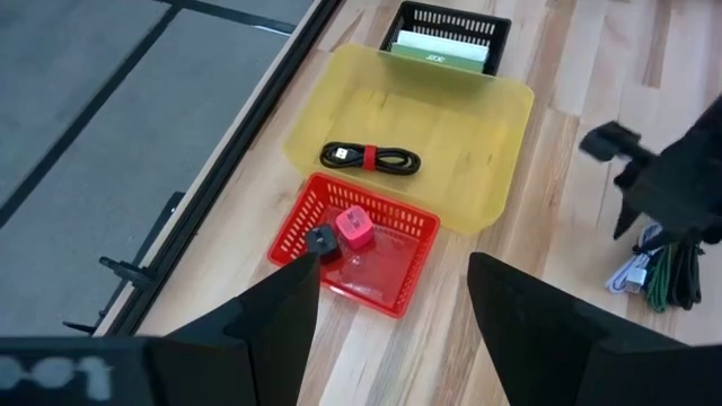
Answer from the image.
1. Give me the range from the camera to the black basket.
20.8 in
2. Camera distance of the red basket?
15.9 in
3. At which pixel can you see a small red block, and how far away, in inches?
(355, 229), 15.7 in
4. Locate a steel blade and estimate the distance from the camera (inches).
not in the image
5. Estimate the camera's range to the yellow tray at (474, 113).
19.6 in
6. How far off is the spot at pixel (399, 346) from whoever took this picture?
15.3 in
